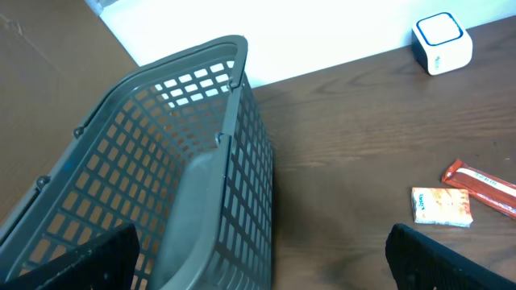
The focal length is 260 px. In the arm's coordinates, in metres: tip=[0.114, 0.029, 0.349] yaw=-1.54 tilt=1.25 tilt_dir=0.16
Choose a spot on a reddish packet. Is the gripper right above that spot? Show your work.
Reddish packet: at (492, 190)
Where the gripper would land: below the image
Error right in the image ≈ 0.241 m
Error up in the image ≈ 0.176 m
Image right, in the arm's axes = (cos(yaw), sin(yaw)) = (cos(-1.54), sin(-1.54)) = (0.031, -1.000)
Image up, in the arm's axes = (-sin(yaw), cos(yaw)) = (1.000, 0.031)
Move = error right × image right + error up × image up = 0.241 × (0.031, -1.000) + 0.176 × (1.000, 0.031) = (0.183, -0.236) m
New position = tip + move = (0.114, 0.029) + (0.183, -0.236) = (0.297, -0.207) m
Length of the move = √(0.183² + (-0.236)²) = 0.299 m
Lined up (within 0.02 m)? 0.299 ≥ 0.02, so no
